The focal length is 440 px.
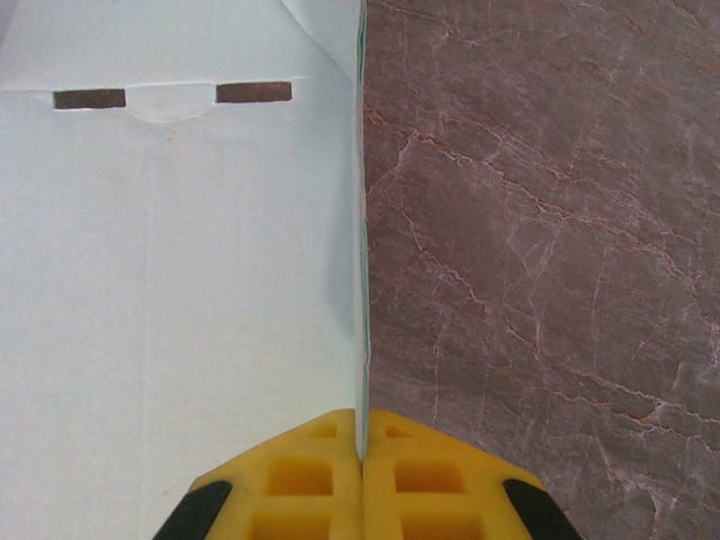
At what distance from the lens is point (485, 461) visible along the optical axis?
0.07 m

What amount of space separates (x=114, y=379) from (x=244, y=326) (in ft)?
0.13

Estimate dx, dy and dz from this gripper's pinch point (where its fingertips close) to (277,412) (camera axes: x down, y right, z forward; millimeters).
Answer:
(8, -26, 36)

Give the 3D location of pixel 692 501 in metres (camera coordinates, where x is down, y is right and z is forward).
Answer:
(0.083, 0.116, 0.155)

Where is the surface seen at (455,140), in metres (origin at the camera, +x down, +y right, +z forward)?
(-0.053, 0.038, 0.183)

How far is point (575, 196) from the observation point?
185mm

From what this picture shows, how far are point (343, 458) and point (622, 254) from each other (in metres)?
0.16

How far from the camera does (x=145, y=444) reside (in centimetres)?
12.5

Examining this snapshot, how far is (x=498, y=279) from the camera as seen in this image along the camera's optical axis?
0.17 m

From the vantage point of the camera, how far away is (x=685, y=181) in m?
0.20

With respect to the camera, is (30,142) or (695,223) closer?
(30,142)

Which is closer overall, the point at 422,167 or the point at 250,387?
the point at 250,387

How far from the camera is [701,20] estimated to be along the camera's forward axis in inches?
9.24

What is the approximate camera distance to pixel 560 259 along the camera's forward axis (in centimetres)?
17.5

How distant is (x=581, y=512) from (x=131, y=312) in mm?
160

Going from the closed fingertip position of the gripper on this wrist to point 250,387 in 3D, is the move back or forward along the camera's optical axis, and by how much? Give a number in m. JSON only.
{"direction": "forward", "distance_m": 0.037}

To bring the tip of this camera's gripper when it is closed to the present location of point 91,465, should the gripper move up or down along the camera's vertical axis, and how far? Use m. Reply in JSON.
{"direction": "down", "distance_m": 0.021}

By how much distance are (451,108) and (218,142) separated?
98 millimetres

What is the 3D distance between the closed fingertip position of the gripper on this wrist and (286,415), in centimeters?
4.4

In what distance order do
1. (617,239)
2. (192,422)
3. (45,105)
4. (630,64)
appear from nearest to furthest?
(192,422), (45,105), (617,239), (630,64)

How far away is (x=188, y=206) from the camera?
5.64 inches

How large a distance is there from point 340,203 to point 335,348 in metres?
0.05

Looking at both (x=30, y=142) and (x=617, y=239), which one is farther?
(x=617, y=239)

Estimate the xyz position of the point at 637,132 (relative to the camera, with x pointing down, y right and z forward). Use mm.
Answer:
(-62, 127, 203)

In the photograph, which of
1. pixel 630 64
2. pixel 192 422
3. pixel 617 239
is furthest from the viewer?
pixel 630 64

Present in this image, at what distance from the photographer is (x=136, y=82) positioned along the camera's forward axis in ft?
0.50

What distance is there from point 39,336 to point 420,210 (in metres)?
0.13
